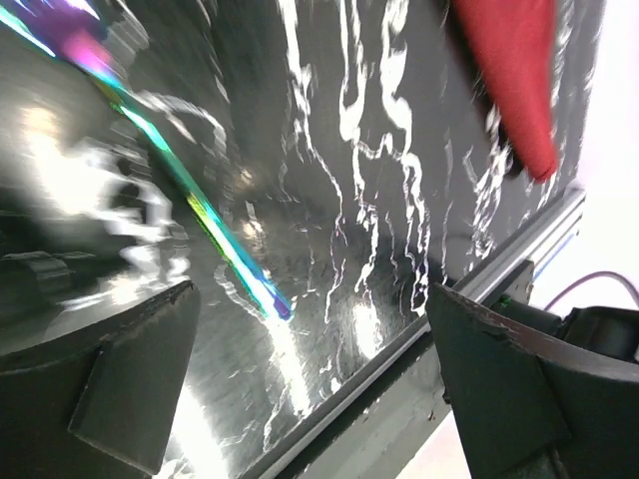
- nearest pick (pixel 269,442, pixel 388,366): pixel 269,442
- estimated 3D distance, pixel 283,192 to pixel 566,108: 41.7 cm
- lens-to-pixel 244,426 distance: 22.5 cm
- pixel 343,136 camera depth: 22.1 cm
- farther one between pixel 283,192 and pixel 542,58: pixel 542,58
